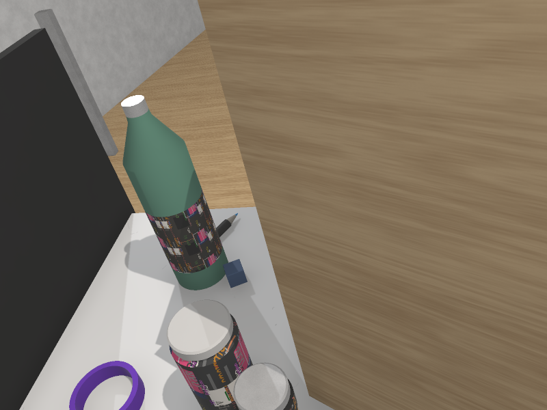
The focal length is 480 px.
**Question:** Which has more distance from the camera: the jar at <208, 352> or pixel <58, 327>?
A. the jar at <208, 352>
B. pixel <58, 327>
**Answer:** B

**Question:** Tell me if the block at <234, 273> is farther away than pixel <71, 395>.
A. No
B. Yes
**Answer:** B

**Question:** which is deeper the bottle at <171, 197> or pixel <302, 11>
A. the bottle at <171, 197>
B. pixel <302, 11>
**Answer:** A

**Question:** what depth is pixel <234, 276> at
A. 28.9 inches
B. 20.4 inches
**Answer:** A

**Question:** In this picture, how far from the camera is pixel <219, 215>?
A. 73.4 inches
B. 35.2 inches
C. 153.2 inches
**Answer:** B

